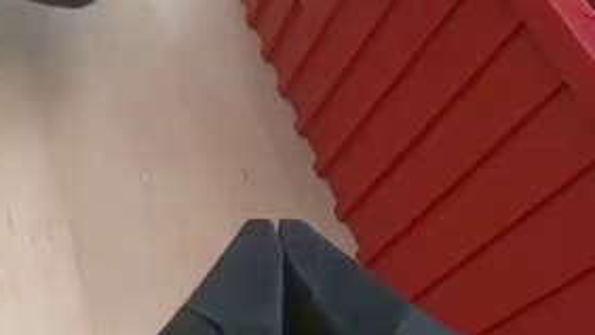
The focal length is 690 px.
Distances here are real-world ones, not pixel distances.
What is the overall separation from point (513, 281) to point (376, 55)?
0.13 m

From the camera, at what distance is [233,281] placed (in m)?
0.08

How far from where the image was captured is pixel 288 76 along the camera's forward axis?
1.427 ft

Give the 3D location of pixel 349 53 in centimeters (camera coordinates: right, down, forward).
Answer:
(2.7, -6.3, 38.2)

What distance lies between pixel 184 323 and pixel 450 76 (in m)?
0.27

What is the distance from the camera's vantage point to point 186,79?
0.42 metres

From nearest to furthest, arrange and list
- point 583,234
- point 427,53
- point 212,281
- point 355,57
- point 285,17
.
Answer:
point 212,281 → point 583,234 → point 427,53 → point 355,57 → point 285,17

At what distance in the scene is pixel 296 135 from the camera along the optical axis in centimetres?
43.8

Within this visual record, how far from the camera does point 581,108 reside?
0.26 m

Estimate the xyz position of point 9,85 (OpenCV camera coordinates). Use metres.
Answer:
(-0.159, -0.045, 0.362)

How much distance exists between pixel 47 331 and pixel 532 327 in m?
0.21

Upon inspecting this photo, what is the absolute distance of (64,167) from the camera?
350 mm

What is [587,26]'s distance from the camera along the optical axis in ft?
0.83

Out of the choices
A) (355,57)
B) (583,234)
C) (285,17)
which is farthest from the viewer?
(285,17)

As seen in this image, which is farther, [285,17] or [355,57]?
[285,17]

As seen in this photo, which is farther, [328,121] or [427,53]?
[328,121]

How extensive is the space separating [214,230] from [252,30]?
16.9cm

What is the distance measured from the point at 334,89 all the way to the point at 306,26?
0.05 m

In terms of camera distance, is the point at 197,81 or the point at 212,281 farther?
the point at 197,81

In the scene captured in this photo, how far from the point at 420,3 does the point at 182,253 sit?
0.17m

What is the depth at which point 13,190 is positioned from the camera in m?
0.33

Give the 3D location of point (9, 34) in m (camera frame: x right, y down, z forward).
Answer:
(-0.168, -0.077, 0.380)

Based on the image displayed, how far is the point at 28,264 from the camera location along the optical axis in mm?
312
